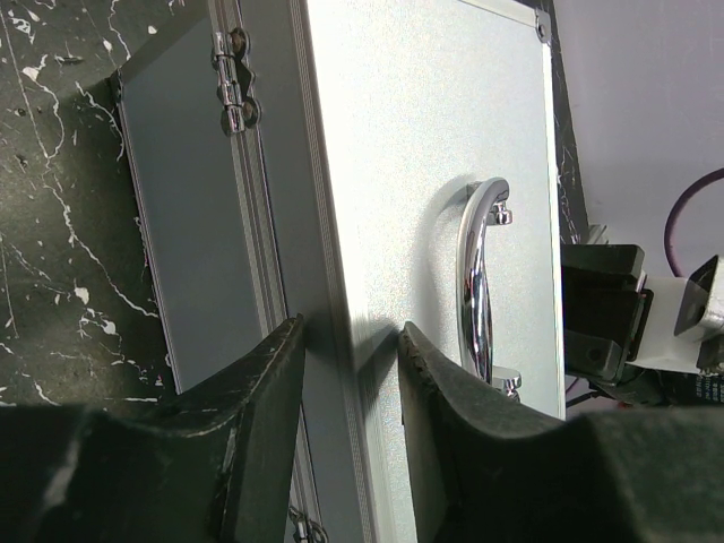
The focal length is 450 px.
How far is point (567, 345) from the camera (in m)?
0.27
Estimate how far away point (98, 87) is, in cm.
22.2
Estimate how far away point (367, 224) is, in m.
0.13
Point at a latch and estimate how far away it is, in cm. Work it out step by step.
Position in the image: (240, 115)
Edges: (227, 33), (242, 131)
Size in the image = sqrt((242 - 227)^2 + (131 - 33)^2) = 99 px
Real size ≈ 3.0 cm
Distance = focal length * real size / size in the image = 450 * 3.0 / 99 = 13.6 cm
